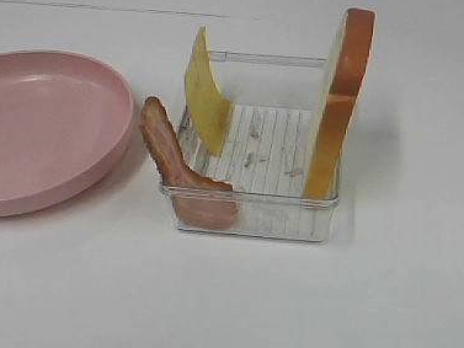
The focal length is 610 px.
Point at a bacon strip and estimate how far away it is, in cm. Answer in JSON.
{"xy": [211, 212], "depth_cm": 46.0}
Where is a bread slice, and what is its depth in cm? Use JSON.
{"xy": [350, 52], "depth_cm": 40.3}
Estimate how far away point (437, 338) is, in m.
0.422
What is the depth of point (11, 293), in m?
0.443
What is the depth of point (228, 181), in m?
0.520
